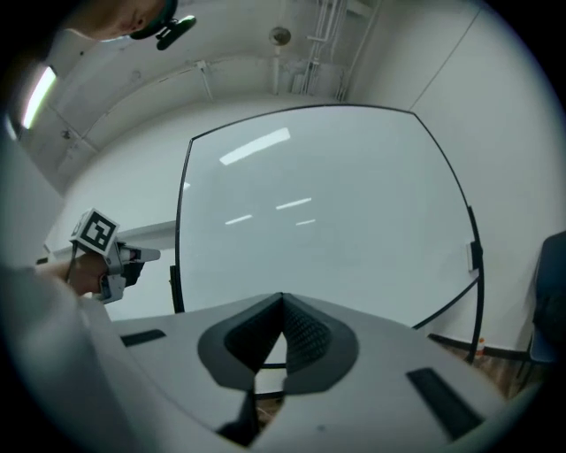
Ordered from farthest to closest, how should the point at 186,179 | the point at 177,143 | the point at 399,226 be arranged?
the point at 177,143 > the point at 186,179 > the point at 399,226

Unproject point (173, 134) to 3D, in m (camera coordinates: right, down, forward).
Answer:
(-1.078, -0.890, 0.934)

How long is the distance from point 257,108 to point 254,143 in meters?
1.188

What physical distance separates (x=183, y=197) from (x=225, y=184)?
184 millimetres

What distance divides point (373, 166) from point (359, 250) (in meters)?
0.264

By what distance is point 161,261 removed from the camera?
75.5 centimetres

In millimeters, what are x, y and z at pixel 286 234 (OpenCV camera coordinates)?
(8, 25, 365)

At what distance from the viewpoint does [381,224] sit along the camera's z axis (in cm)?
32.1

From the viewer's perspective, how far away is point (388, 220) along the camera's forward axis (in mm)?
320

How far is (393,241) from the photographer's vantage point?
1.014ft

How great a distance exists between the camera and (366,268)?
30.5 cm

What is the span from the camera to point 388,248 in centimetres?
30.8

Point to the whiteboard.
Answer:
(327, 222)

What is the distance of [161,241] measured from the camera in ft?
2.610

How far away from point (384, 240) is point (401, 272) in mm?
105

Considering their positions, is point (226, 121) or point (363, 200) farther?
point (226, 121)

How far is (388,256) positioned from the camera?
0.304 m

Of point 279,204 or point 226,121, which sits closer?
point 279,204
